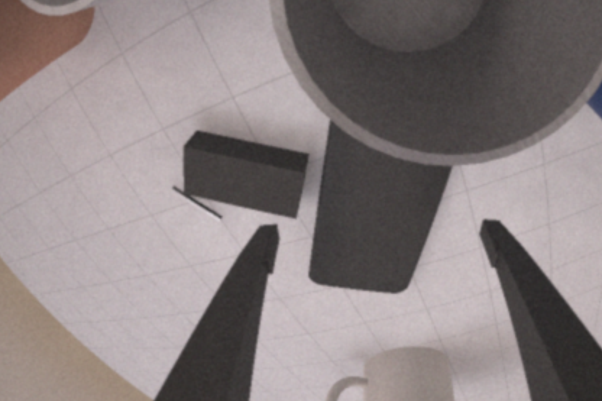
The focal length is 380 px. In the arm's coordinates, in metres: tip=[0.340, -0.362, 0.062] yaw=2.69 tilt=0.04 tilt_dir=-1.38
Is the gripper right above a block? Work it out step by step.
Block: at (243, 172)
Going straight down, the gripper lands at: (376, 144)
Gap right in the picture ≈ -0.069 m
Gap up in the picture ≈ -0.010 m
Picture right, in the arm's axes = (cos(yaw), sin(yaw)) = (cos(2.69), sin(2.69)) = (-0.900, 0.436)
Picture up, in the arm's axes = (-sin(yaw), cos(yaw)) = (-0.436, -0.900)
Move = gap right × picture right + gap up × picture up = -0.069 × (-0.900, 0.436) + (-0.010) × (-0.436, -0.900) = (0.066, -0.021) m
Target = tip + move = (0.340, -0.362) + (0.066, -0.021) = (0.406, -0.383) m
Distance to move = √(0.066² + (-0.021)²) = 0.069 m
Lined up (within 0.02 m)? 0.069 ≥ 0.02, so no
